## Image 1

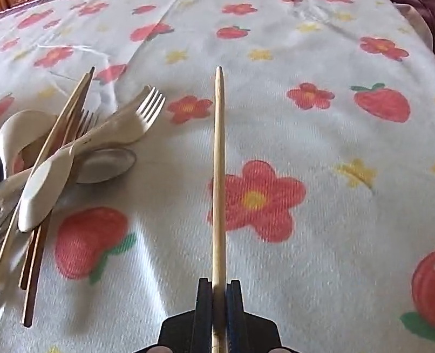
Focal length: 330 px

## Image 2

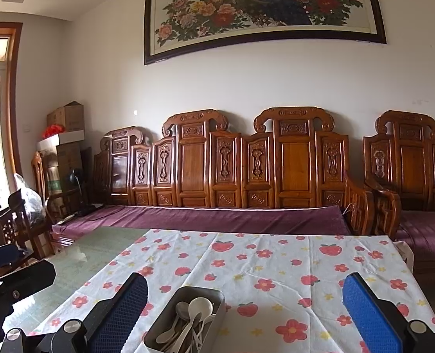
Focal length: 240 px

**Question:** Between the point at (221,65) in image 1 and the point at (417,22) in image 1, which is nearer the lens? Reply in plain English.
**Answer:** The closer one is the point at (221,65) in image 1.

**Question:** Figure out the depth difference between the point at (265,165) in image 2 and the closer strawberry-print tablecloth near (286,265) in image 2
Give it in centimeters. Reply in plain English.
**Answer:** Roughly 85.4 cm farther from the camera.

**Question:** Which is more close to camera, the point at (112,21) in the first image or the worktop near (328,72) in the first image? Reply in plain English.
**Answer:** That would be the worktop near (328,72) in the first image.

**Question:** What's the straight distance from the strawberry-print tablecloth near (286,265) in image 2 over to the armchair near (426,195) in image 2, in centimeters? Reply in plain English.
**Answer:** They're about 122.4 cm apart.

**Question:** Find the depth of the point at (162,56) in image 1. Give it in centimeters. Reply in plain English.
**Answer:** I'd say 31.4 cm.

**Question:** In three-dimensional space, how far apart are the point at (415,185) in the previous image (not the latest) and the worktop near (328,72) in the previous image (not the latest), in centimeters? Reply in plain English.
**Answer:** About 13.3 cm.

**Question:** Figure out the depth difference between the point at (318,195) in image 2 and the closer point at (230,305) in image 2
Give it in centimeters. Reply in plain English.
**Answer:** About 86.9 cm.

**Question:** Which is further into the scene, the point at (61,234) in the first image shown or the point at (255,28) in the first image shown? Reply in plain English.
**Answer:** The point at (255,28) in the first image shown, by depth.

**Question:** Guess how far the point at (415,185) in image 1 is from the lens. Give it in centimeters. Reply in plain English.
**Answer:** I'd estimate 18.2 cm.

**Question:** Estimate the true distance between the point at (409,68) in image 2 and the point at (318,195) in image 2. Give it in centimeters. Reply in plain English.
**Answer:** I'd say 113.2 cm.

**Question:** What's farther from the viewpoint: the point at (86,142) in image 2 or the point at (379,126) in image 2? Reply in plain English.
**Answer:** The point at (86,142) in image 2 is more distant.

